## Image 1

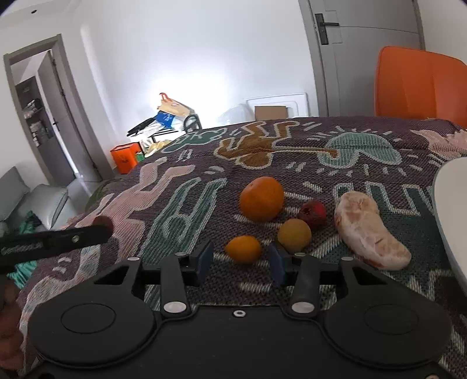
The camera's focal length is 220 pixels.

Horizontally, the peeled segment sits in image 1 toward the right.
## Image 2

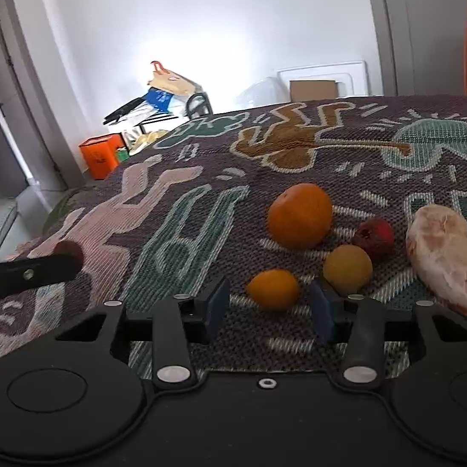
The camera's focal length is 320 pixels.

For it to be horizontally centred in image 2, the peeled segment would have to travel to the left.
